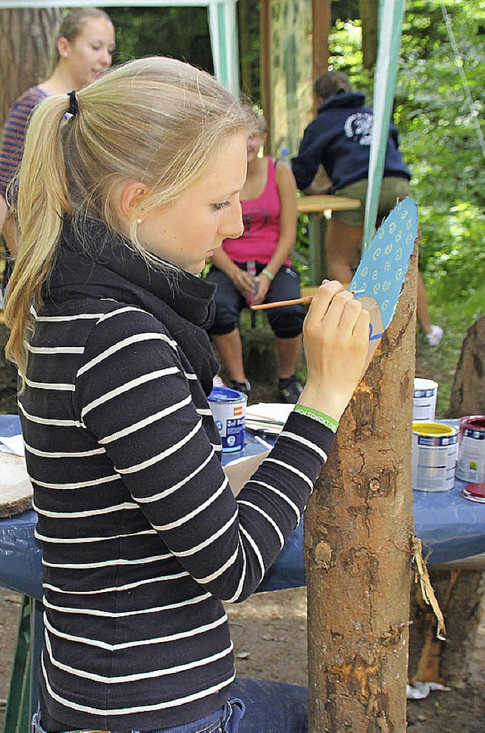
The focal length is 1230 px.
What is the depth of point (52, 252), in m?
1.682
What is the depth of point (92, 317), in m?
1.616
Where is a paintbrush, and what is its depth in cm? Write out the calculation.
Position in the image: (292, 302)
Opposite edges: (251, 308), (364, 290)
Size in pixels = sqrt((364 - 251)**2 + (308 - 290)**2) = 114 px
Actual size ~ 17.0 cm
Depth = focal length * actual size / size in pixels = 1230 * 17.0 / 114 = 183.4 cm
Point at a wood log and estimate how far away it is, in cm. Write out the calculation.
Position in the image: (365, 547)
Opposite edges: (346, 729), (414, 252)
Size in pixels = sqrt((414 - 346)**2 + (729 - 252)**2) = 482 px
Actual size ~ 75.0 cm
Depth = focal length * actual size / size in pixels = 1230 * 75.0 / 482 = 191.4 cm
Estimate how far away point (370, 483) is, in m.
1.895
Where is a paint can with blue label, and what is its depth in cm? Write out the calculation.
Position in the image: (433, 456)
Opposite edges: (433, 490), (434, 422)
Size in pixels = sqrt((434 - 433)**2 + (490 - 422)**2) = 68 px
Actual size ~ 13.3 cm
Depth = focal length * actual size / size in pixels = 1230 * 13.3 / 68 = 240.6 cm
